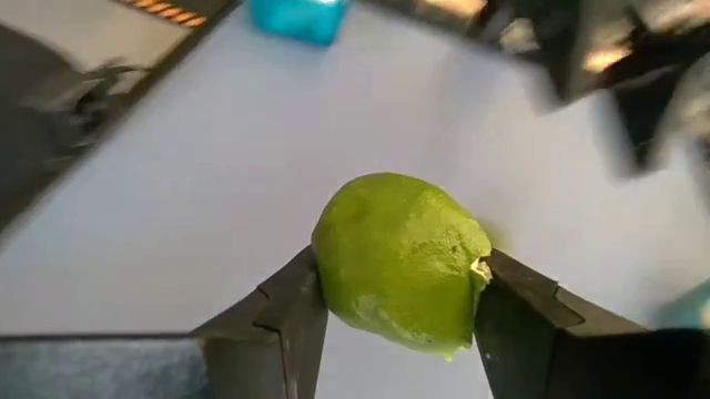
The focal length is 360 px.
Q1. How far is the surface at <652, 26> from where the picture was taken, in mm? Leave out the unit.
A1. 169

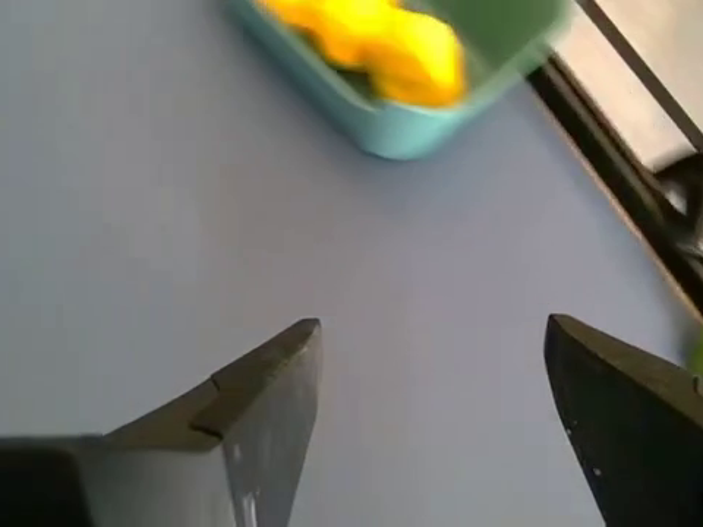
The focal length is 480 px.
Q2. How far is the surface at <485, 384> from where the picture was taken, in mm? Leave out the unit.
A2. 278

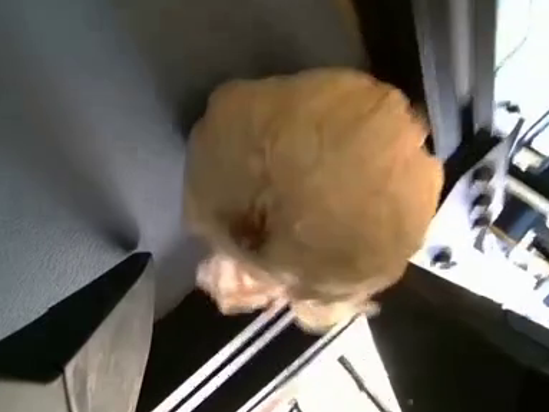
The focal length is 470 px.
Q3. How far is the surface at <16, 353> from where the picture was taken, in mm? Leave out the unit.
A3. 58

